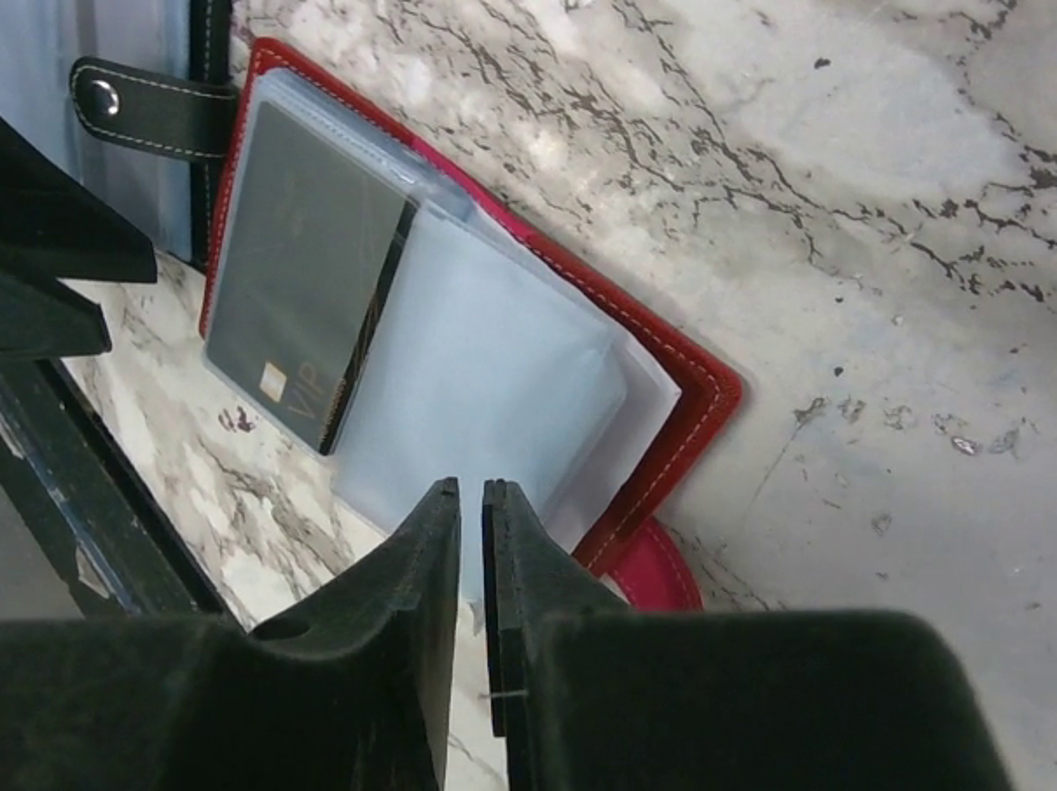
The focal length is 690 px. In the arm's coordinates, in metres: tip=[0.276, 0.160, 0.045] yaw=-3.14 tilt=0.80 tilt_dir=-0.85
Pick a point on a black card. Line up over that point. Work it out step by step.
Black card: at (317, 231)
Spot straight below the gripper: (518, 471)
Offset right in the image ~ -0.060 m
Offset up in the image ~ 0.054 m
Image right, in the arm's axes = (cos(yaw), sin(yaw)) = (cos(-3.14), sin(-3.14)) = (-1.000, -0.002)
Image up, in the arm's axes = (-sin(yaw), cos(yaw)) = (0.002, -1.000)
Move = offset right * image right + offset up * image up = -0.060 * (-1.000, -0.002) + 0.054 * (0.002, -1.000) = (0.060, -0.054) m
New position = tip + move = (0.276, 0.160) + (0.060, -0.054) = (0.336, 0.106) m
Distance to move = sqrt(0.060**2 + (-0.054)**2) = 0.081 m
Lined up before the move (within 0.02 m)? 0.081 >= 0.02, so no
